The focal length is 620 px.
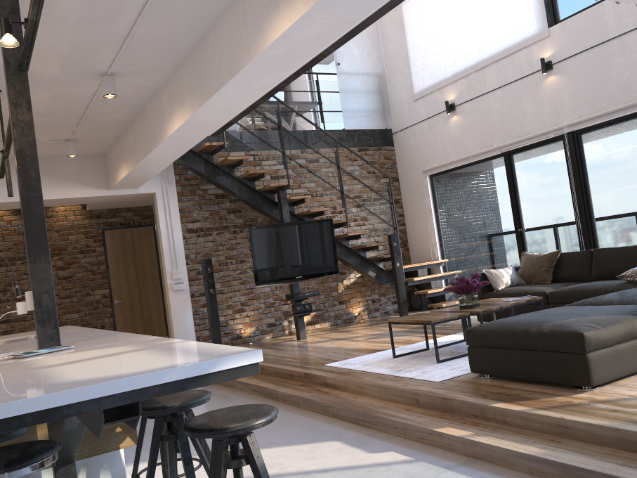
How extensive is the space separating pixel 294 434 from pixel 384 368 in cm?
114

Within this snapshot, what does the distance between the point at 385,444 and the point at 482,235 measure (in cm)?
541

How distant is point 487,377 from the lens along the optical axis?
4.23m

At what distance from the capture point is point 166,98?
17.7ft

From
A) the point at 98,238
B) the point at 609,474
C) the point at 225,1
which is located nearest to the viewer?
the point at 609,474

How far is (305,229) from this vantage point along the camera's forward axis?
8.08 meters

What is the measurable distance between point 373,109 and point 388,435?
22.4 ft

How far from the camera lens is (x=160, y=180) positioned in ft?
26.9

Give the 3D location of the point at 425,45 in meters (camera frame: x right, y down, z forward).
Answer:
(1.58, -2.86, 9.18)

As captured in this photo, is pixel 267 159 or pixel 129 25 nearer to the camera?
pixel 129 25

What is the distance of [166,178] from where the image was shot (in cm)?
823

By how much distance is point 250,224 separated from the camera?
28.7 ft

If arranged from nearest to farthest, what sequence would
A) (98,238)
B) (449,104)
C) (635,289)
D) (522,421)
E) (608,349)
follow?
(522,421), (608,349), (635,289), (449,104), (98,238)

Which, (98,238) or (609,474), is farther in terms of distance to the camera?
(98,238)

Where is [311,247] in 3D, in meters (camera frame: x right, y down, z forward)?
(-0.09, 0.10, 8.10)

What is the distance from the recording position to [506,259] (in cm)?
832

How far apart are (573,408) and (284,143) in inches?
217

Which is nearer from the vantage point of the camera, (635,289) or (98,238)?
(635,289)

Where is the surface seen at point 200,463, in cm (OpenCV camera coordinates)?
(-63, 120, 333)

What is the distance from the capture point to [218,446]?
2236 mm

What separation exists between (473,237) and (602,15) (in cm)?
333

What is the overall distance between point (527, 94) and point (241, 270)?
437 centimetres

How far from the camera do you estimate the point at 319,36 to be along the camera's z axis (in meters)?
3.57
